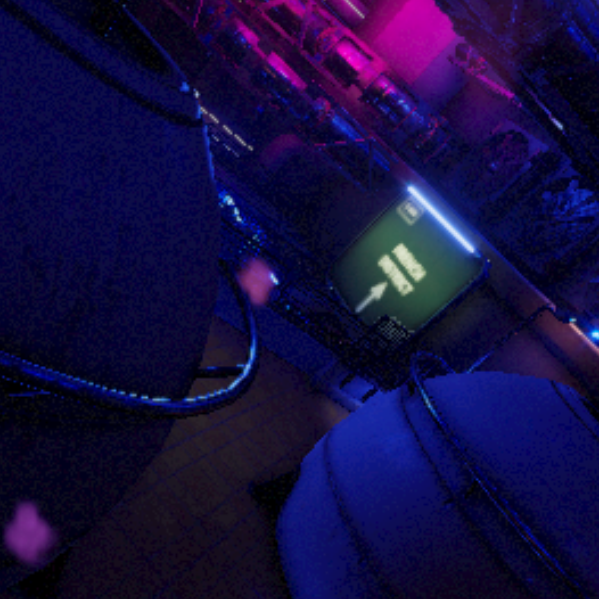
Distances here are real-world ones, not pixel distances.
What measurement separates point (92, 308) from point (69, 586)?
4.85 m

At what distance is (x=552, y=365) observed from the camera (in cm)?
2661

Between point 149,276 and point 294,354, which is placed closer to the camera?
point 149,276

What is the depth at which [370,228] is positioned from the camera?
3642 cm

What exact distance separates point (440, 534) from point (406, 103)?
97.7 feet

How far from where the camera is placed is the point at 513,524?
9921 mm

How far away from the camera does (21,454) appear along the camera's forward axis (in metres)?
4.73

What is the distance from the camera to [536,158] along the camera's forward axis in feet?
117

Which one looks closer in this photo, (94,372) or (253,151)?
(94,372)

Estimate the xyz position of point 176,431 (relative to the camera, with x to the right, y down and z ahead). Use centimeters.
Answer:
(-229, 244, 1304)

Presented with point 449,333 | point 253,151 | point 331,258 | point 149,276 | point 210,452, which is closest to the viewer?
point 149,276

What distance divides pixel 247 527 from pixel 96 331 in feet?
27.4

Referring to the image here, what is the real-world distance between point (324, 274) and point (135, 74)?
3281 cm

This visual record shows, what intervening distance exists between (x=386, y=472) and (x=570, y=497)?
2.49 meters

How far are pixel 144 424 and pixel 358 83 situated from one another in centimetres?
3352

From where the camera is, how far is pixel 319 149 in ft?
119

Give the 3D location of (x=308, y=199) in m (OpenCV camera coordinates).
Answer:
(0.14, -5.36, 42.40)

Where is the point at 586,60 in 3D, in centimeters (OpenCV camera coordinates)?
(505, -426, 1539)

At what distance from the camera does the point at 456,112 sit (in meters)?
42.8

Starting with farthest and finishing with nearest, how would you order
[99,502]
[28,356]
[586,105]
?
[586,105], [99,502], [28,356]

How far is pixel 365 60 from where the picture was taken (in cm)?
3771

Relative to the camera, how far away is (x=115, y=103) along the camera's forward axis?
16.8 ft

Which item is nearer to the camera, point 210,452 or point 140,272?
point 140,272
